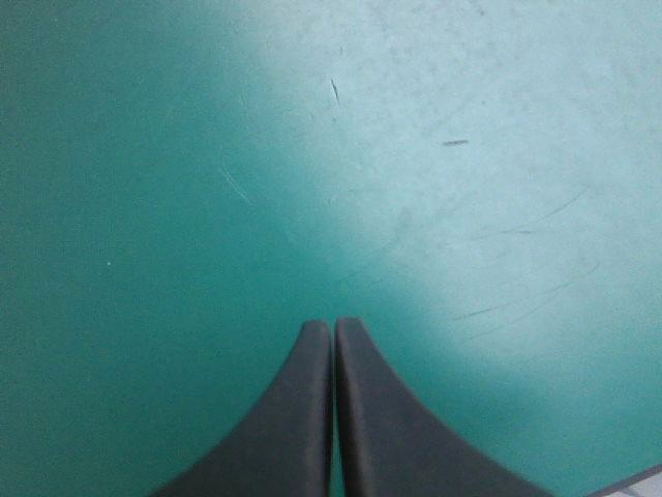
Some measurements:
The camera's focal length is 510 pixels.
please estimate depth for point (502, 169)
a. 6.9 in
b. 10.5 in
a
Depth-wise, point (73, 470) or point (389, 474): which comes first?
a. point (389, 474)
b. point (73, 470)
a
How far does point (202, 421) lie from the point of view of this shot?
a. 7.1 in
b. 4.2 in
a
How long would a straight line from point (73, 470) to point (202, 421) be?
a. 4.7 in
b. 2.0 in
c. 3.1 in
b
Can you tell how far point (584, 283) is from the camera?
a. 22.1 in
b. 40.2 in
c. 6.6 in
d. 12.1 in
c
